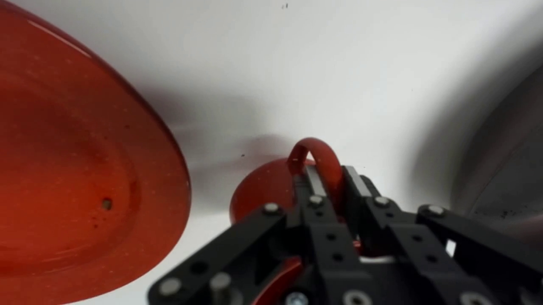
the spot at (x=317, y=182) depth value: 14.9 cm.
the spot at (x=152, y=220) distance from lens: 22.9 cm.
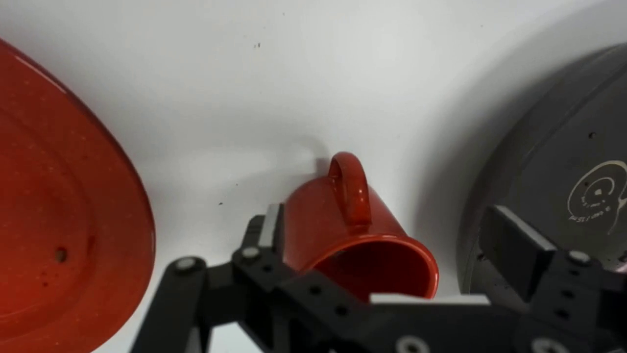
the spot at (x=197, y=331) depth value: 8.9 cm.
the cup located at (x=325, y=225) distance from lens: 19.7 cm.
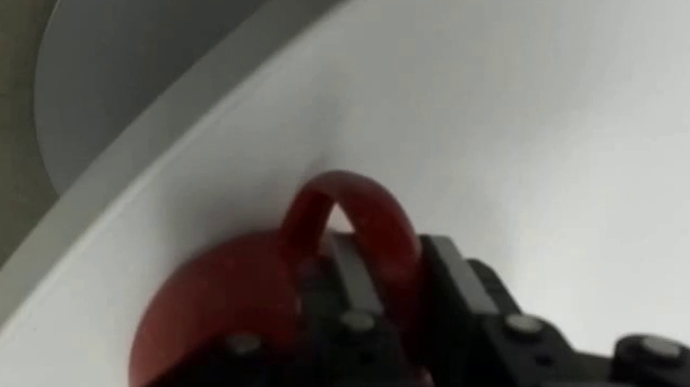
the spot at (x=54, y=154) depth value: 92.8 cm.
the spot at (x=79, y=6) distance from lens: 86.1 cm.
